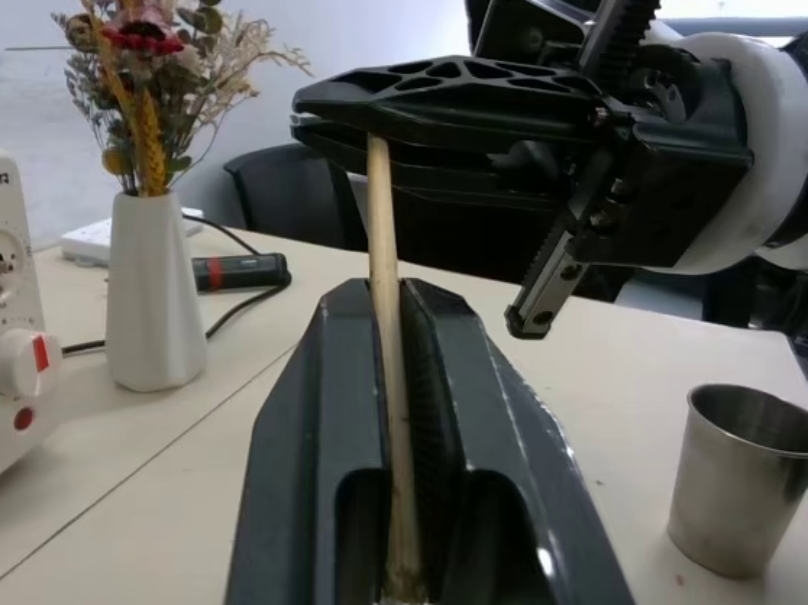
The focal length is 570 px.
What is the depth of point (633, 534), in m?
0.305
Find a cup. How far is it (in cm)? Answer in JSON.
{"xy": [734, 474], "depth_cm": 26.7}
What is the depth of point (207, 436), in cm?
38.1
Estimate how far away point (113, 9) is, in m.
0.355
